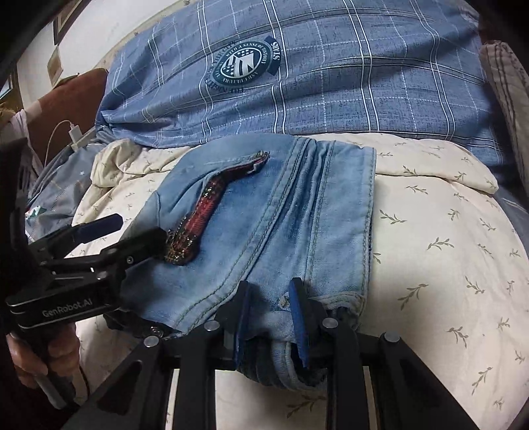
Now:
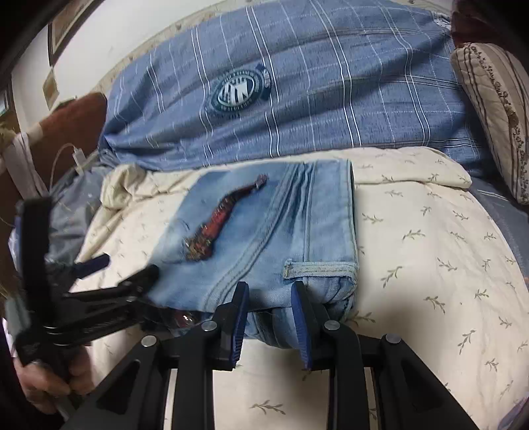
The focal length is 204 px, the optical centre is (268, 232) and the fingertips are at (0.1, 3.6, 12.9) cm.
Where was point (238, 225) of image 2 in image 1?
[227, 220]
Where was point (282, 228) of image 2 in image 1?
[282, 232]
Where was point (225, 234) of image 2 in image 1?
[210, 233]
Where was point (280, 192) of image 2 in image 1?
[283, 179]
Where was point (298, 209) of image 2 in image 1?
[306, 207]
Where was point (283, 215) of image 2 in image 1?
[285, 212]
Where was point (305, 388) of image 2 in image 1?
[287, 424]
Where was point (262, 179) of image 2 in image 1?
[262, 158]
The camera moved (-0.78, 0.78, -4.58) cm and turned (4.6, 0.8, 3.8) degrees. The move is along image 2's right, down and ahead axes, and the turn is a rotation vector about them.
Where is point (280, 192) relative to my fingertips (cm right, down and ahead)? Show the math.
Match in image 1: (283, 179)
Lens distortion: small
With the camera's turn undone = (283, 179) rotated by (-4.6, -0.8, -3.8) degrees = (277, 195)
Disparity in x = 277 − 280 = -3 px, too small to triangulate
Depth by eye ≈ 19.6 cm
Right of the camera ≈ 1.2 cm
Down from the camera ≈ -4.0 cm
Offset = (right, down, depth) − fingertips = (1.2, -4.0, 19.6) − (0.1, 3.6, 12.9) = (1.1, -7.6, 6.7) cm
Between the fingers? no
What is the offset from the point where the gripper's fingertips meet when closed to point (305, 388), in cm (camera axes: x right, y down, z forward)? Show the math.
Match in image 1: (287, 424)
Lens distortion: too large to triangulate
Depth by eye ≈ 11.8 cm
Right of the camera ≈ 2.8 cm
Down from the camera ≈ 11.6 cm
Offset = (right, down, depth) − fingertips = (2.8, 11.6, 11.8) − (0.1, 3.6, 12.9) = (2.7, 8.0, -1.1) cm
Between the fingers? no
